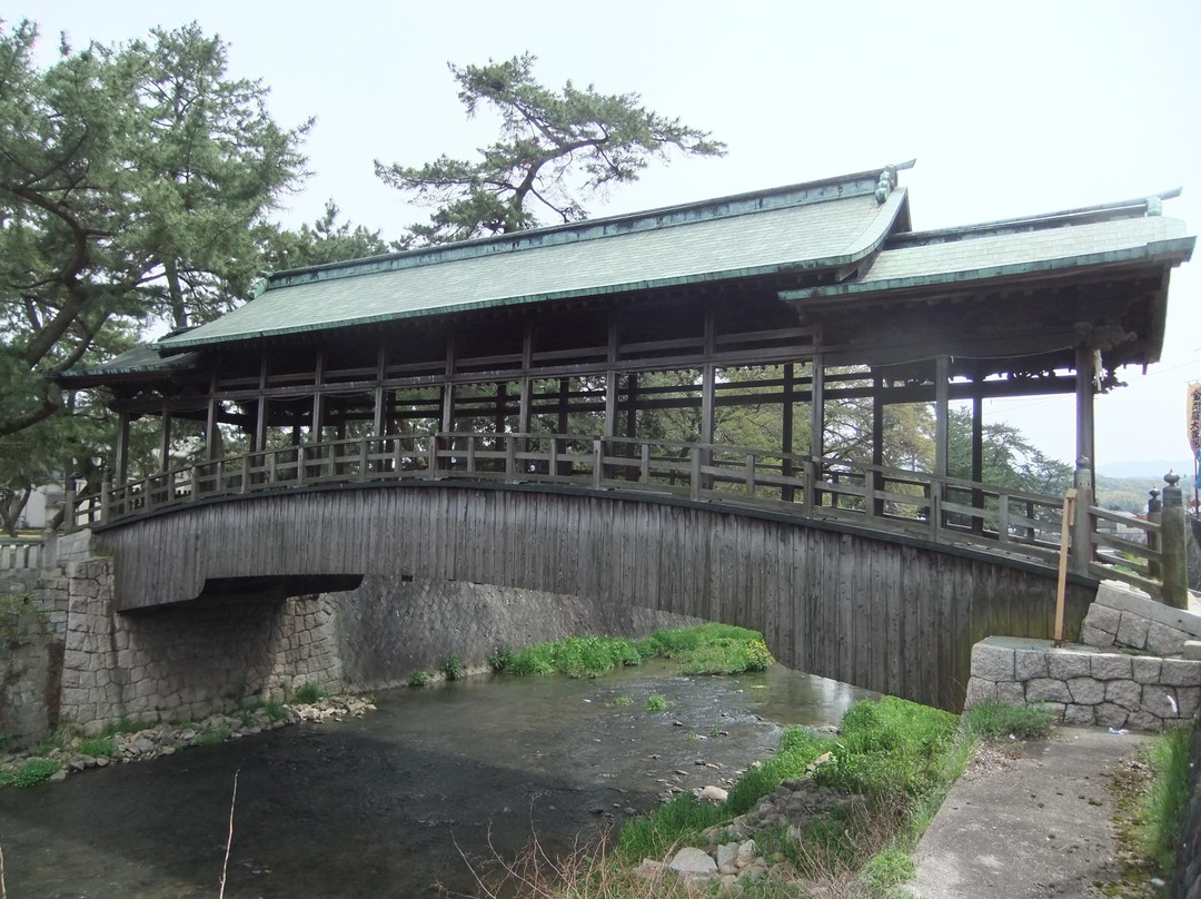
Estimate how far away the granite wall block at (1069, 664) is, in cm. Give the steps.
Edge pixels: (1048, 665), (1090, 665)
Actual span ≈ 32.0 cm
Span in the image = 1090 - 1048 = 42 px
Focal length ≈ 800 px
Depth = focal length · actual span / span in the image = 800 · 32.0 / 42 = 609.5 cm
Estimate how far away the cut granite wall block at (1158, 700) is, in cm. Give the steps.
Edge pixels: (1141, 702), (1178, 702)
Actual span ≈ 26.9 cm
Span in the image = 1178 - 1141 = 37 px
Depth = focal length · actual span / span in the image = 800 · 26.9 / 37 = 581.6 cm
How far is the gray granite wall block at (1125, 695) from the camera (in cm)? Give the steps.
Edge pixels: (1105, 694), (1140, 694)
Actual span ≈ 26.4 cm
Span in the image = 1140 - 1105 = 35 px
Depth = focal length · actual span / span in the image = 800 · 26.4 / 35 = 603.4 cm
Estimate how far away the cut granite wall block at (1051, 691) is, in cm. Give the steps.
Edge pixels: (1025, 688), (1069, 691)
Actual span ≈ 33.7 cm
Span in the image = √((1069 - 1025)² + (691 - 688)²) = 44 px
Depth = focal length · actual span / span in the image = 800 · 33.7 / 44 = 612.7 cm
